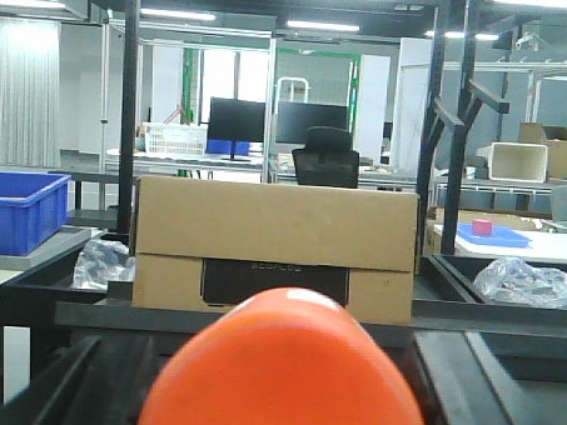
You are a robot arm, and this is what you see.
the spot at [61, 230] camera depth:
1773 millimeters
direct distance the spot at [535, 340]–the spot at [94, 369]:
998 millimeters
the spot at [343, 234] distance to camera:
977 millimeters
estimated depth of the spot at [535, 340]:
984 millimeters
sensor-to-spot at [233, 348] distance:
89 millimeters
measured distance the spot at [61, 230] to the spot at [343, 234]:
1082 millimeters
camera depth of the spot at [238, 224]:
970 millimeters
